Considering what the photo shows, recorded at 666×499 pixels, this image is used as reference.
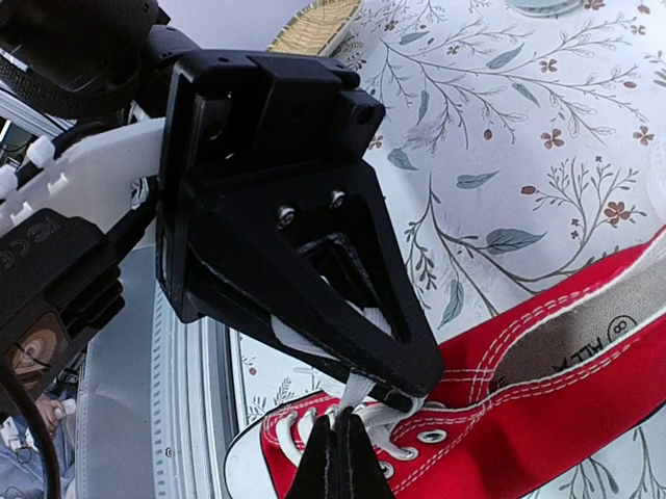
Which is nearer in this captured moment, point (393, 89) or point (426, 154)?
point (426, 154)

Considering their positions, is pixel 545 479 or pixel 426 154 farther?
pixel 426 154

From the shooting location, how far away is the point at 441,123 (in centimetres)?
22.5

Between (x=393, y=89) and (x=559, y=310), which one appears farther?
(x=393, y=89)

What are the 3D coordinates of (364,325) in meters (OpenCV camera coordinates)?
(0.008, 0.021, 0.092)

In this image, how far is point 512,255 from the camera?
162 mm

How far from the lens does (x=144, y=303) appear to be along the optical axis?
44.8 cm

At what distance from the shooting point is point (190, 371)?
0.307 m

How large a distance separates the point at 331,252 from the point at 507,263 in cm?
9.6

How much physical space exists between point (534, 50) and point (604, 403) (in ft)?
0.733

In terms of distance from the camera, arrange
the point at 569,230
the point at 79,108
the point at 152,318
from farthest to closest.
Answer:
1. the point at 152,318
2. the point at 569,230
3. the point at 79,108

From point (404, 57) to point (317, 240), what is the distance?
0.804 ft

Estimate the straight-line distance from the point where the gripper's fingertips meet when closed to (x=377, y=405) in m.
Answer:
0.015

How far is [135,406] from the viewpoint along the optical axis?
364 millimetres

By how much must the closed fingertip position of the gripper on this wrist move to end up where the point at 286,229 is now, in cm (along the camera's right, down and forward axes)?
(-1.5, -5.7, 0.5)

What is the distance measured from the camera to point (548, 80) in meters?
0.179

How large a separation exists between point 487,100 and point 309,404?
0.210 m

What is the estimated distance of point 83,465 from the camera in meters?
0.454

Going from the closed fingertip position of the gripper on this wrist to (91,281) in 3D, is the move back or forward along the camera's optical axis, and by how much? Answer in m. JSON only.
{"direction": "back", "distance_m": 0.025}

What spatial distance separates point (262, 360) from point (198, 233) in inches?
7.25

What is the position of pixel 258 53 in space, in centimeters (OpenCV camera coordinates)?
(-2.1, -5.4, 8.8)

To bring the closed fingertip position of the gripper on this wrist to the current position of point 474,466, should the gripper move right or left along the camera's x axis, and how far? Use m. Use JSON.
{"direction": "right", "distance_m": 0.047}

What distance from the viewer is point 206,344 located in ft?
1.009

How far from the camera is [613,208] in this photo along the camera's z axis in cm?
13.3

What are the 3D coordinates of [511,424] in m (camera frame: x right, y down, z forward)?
(0.058, 0.058, 0.097)

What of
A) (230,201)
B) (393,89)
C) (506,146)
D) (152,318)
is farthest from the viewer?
(152,318)

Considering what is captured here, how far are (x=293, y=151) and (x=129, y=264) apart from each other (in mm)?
588
